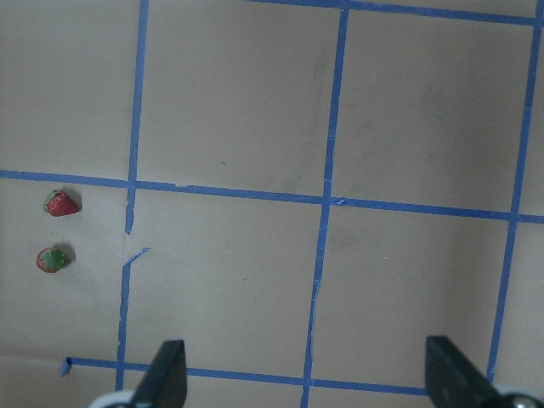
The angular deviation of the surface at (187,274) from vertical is 90 degrees.
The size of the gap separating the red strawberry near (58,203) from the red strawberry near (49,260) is 4 centimeters.
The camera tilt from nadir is 5 degrees.
